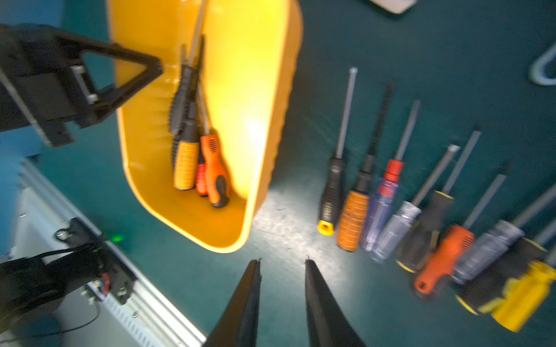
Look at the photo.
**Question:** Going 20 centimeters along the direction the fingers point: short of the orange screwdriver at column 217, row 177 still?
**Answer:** no

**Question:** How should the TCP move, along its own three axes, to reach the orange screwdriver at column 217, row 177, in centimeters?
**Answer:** 7.3 centimeters to the left / 2.6 centimeters down / 14.4 centimeters forward

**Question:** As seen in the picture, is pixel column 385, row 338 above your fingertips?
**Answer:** no

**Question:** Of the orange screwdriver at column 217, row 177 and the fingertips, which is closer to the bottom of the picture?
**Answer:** the fingertips

